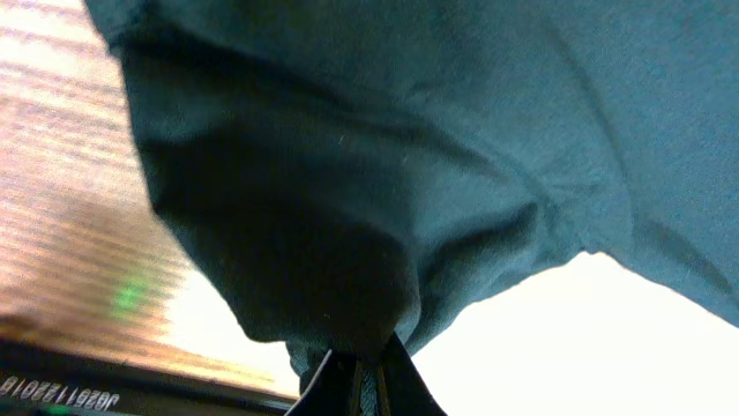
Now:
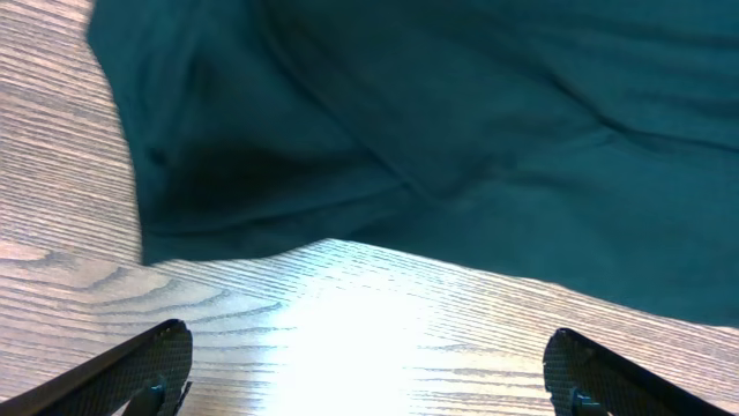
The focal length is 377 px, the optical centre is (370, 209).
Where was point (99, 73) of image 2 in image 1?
out of view
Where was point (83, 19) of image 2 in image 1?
out of view
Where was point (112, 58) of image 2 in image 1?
out of view
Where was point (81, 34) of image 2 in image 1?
out of view
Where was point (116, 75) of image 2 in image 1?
out of view
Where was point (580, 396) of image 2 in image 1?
on the gripper
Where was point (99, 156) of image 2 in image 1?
out of view
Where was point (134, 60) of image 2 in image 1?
out of view
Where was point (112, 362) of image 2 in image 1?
on the gripper
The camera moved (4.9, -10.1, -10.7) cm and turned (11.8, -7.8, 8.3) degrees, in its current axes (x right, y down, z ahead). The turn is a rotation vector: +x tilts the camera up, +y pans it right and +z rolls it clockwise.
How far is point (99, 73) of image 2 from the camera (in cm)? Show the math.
Same point in image 1: out of view, so can't triangulate
Estimated depth ≈ 18.4 cm
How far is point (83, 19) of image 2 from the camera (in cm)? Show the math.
Same point in image 1: out of view, so can't triangulate
Estimated depth ≈ 17.6 cm
